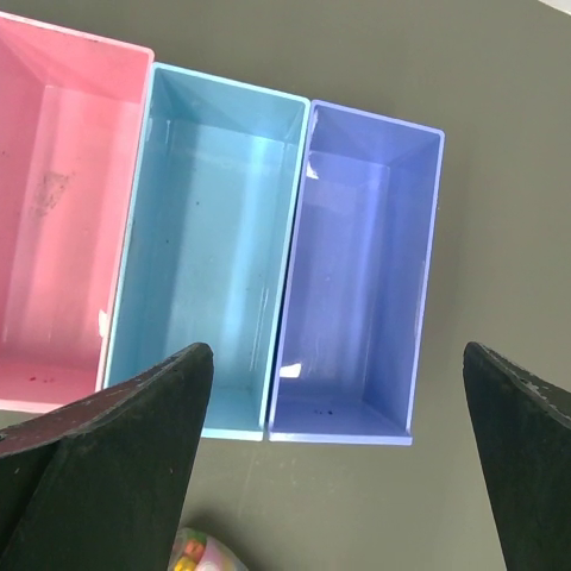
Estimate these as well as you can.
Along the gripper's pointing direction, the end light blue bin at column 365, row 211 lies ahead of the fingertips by 16.1 centimeters.
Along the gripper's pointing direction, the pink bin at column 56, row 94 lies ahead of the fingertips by 17.5 centimeters.
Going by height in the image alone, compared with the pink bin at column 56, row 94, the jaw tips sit lower.
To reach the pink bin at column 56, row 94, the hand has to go left.
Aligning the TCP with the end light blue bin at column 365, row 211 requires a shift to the right.
